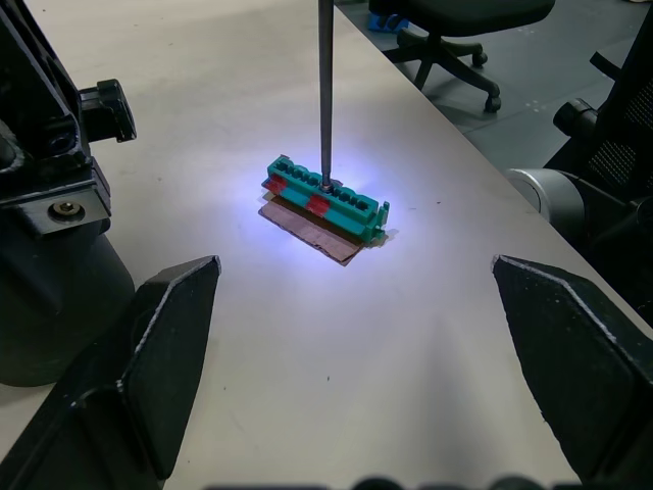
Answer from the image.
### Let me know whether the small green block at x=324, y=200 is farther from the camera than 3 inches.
yes

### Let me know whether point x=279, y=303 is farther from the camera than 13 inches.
no

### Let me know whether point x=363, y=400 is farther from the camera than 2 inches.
yes

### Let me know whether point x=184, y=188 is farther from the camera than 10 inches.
no

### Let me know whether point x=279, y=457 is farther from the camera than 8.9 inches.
no

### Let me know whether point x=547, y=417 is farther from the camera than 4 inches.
no

